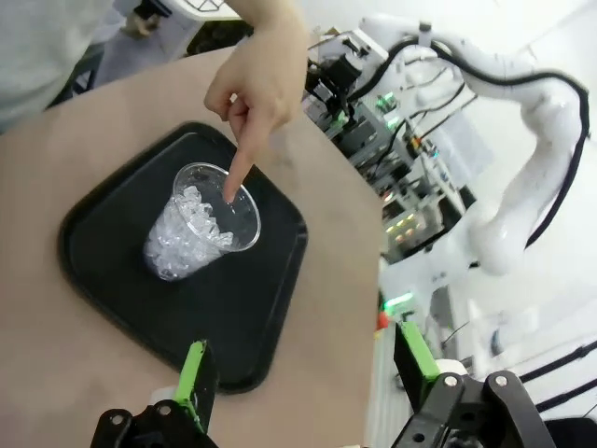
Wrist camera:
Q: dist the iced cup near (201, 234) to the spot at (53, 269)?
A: 5.9 inches
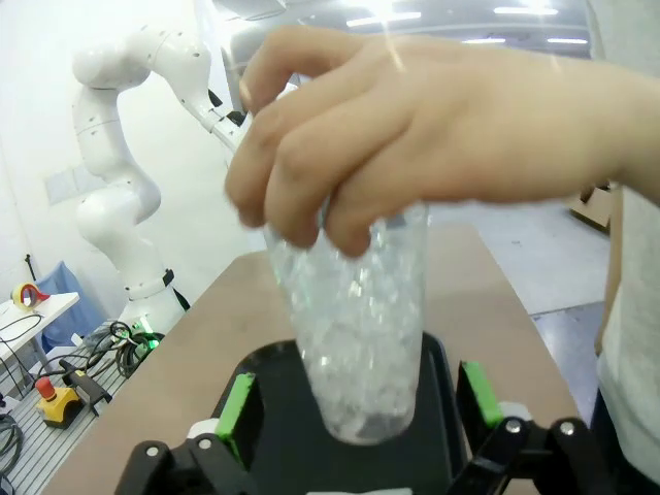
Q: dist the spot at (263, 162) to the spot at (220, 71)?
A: 78.1 inches
